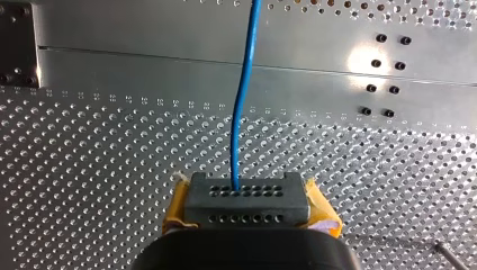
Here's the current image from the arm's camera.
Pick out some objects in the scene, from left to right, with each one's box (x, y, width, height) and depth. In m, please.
black metal plate: [0, 2, 38, 86]; 0.416 m
black screw: [0, 74, 12, 9]; 0.421 m
black screw: [14, 7, 16, 10]; 0.399 m
black screw: [25, 76, 12, 10]; 0.423 m
black screw: [400, 36, 12, 9]; 0.409 m

